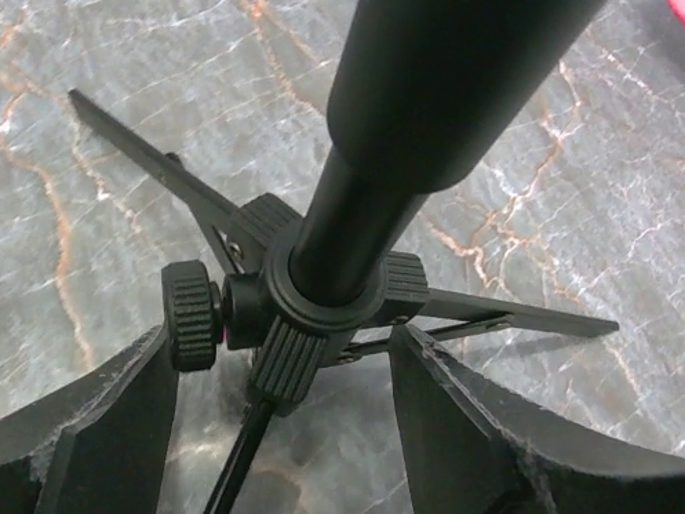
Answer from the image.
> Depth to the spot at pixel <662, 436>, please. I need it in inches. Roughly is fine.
It's roughly 8 inches from the lens.
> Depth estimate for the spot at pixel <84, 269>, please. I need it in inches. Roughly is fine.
7 inches from the camera.
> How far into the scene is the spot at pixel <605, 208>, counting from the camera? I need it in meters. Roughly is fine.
The spot at pixel <605, 208> sits about 0.23 meters away.
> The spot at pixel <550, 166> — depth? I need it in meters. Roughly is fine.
Estimated at 0.23 meters.
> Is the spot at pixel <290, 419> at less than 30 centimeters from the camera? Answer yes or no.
yes
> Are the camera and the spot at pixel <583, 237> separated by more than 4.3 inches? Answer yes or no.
yes
